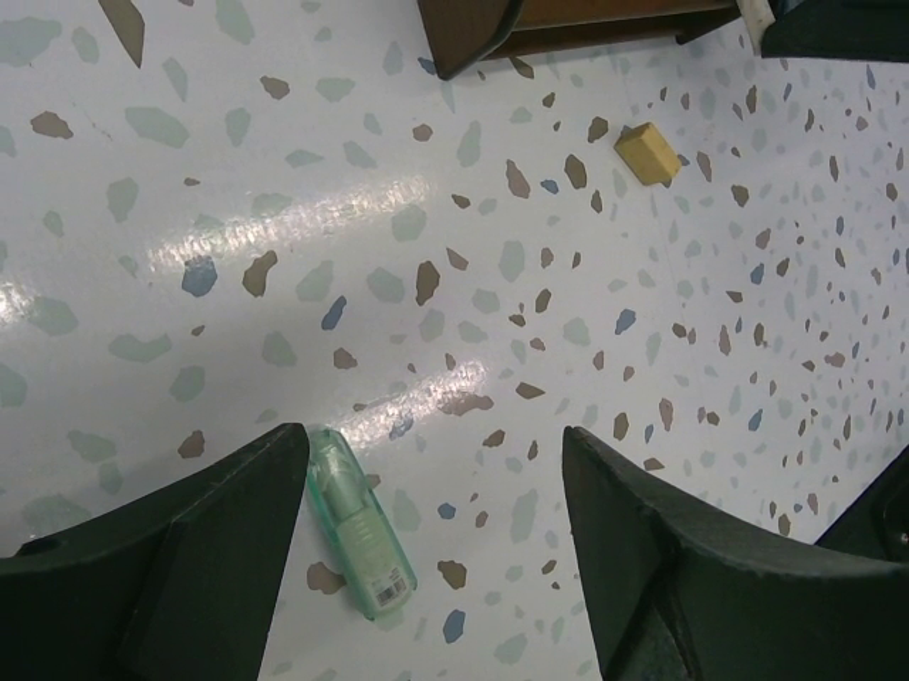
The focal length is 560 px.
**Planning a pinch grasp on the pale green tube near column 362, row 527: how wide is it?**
2.5 centimeters

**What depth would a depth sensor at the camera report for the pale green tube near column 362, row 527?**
22.8 centimeters

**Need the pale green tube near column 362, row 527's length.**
8.4 centimeters

